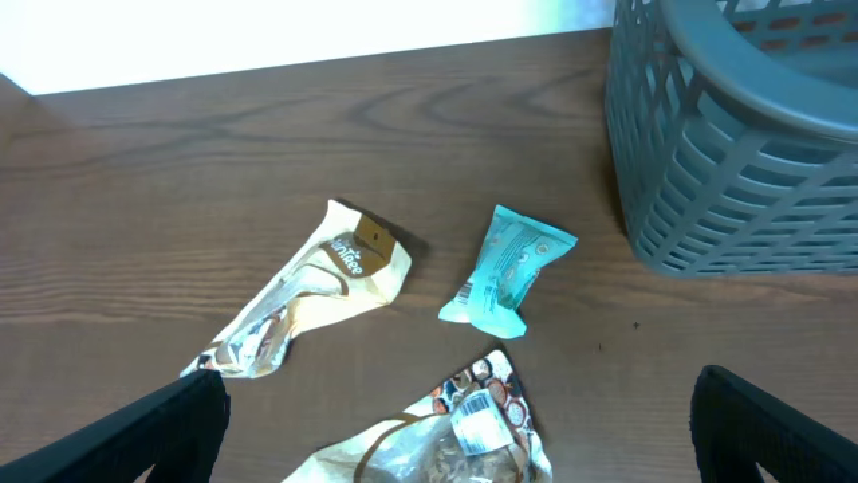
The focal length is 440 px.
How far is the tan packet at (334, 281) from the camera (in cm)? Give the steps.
Real span ≈ 17.8 cm
Endpoints: (251, 378), (381, 227)
Span in the image = sqrt((381 - 251)^2 + (378 - 227)^2) = 199 px
Depth = focal length * real span / span in the image = 440 * 17.8 / 199 = 39.4 cm
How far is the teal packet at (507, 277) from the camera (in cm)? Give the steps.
Real span ≈ 11.6 cm
Endpoints: (480, 329), (538, 221)
Span in the image = sqrt((538 - 480)^2 + (329 - 221)^2) = 123 px
Depth = focal length * real span / span in the image = 440 * 11.6 / 123 = 41.5 cm
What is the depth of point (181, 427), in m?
0.083
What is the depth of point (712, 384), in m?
0.087
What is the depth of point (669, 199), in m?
0.286
